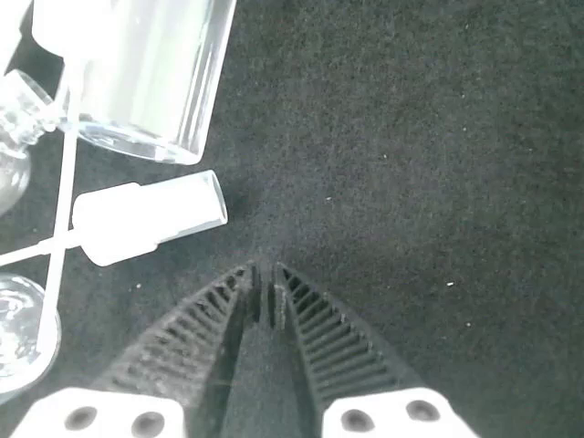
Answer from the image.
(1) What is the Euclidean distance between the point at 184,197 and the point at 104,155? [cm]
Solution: 4.1cm
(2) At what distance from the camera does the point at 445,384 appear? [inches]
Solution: 5.8in
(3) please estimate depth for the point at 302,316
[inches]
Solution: 4.3in
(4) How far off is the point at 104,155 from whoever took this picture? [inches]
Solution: 5.9in
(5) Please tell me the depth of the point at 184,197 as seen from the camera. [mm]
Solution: 134mm
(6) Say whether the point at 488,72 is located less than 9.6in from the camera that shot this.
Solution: Yes
